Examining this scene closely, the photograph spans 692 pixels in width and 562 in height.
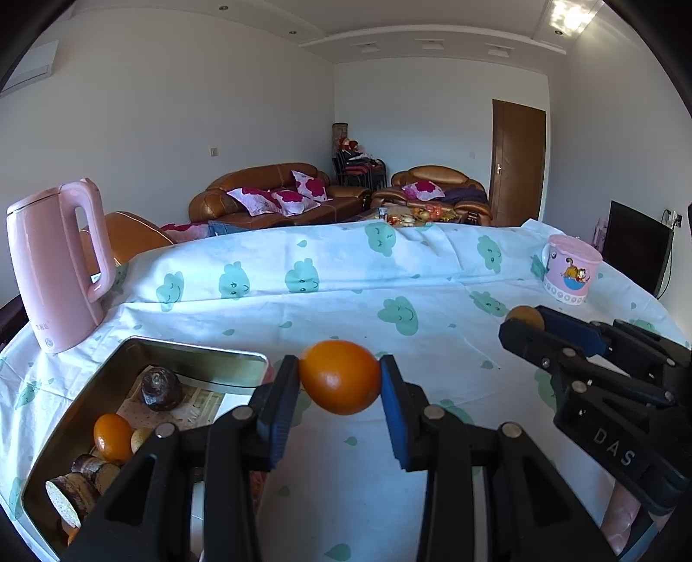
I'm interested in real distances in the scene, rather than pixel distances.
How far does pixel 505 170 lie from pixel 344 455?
171.00 inches

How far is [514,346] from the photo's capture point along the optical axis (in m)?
0.12

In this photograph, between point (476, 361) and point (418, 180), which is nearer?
point (476, 361)

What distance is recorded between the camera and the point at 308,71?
2894 mm

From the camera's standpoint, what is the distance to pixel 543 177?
2803 millimetres

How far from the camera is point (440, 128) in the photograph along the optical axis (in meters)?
3.21

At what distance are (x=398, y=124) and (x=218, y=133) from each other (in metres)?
2.75

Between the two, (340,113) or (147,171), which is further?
(340,113)

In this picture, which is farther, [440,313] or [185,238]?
[185,238]

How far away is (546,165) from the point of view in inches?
105.64

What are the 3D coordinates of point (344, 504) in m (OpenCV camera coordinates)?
(0.003, 0.122, 0.119)

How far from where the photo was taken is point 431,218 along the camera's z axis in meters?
1.78

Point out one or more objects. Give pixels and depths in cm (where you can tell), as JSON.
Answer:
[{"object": "pink kettle", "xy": [56, 268]}, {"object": "orange", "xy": [340, 377], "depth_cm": 10.4}, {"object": "metal tin", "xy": [194, 350], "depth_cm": 17.9}, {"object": "dark round fruit", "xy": [161, 387], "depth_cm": 16.4}]

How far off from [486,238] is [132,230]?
47.77 inches

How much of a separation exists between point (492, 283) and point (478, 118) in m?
4.11

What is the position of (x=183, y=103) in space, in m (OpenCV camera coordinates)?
(-1.431, -1.772, 1.640)

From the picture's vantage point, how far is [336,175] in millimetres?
3791

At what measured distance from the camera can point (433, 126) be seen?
3.25 metres
